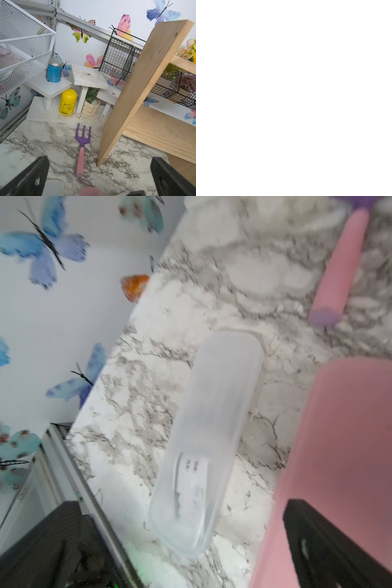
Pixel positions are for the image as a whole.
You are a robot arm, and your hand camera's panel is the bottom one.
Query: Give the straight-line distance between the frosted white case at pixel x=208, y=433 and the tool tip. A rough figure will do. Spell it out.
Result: fifteen centimetres
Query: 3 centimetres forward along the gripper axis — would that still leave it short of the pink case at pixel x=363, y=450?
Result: yes
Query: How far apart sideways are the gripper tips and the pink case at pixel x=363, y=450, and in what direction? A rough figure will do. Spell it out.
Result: right by fourteen centimetres
